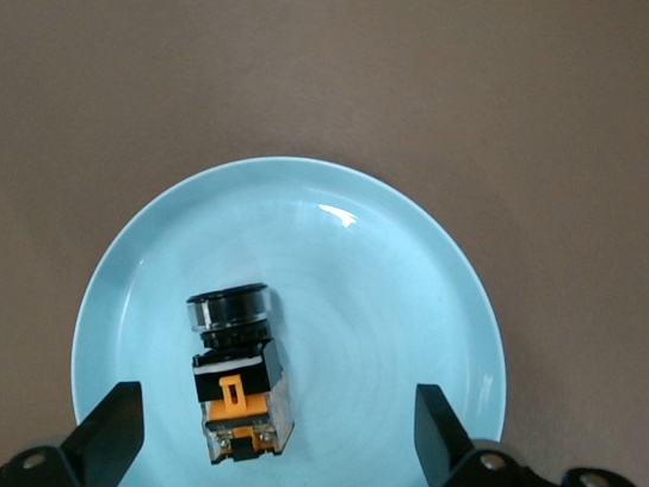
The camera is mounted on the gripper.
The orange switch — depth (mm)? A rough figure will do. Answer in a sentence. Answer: Judging by eye, the orange switch is 180 mm from the camera.
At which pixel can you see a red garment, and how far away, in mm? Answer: I don't see a red garment.
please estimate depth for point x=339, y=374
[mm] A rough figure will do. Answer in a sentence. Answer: From the viewpoint of this photo, point x=339, y=374 is 207 mm away.
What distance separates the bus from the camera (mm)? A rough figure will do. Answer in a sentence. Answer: I can't see the bus here.
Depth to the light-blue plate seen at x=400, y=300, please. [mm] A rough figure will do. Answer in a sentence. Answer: Along the camera's viewing axis, the light-blue plate seen at x=400, y=300 is 203 mm out.
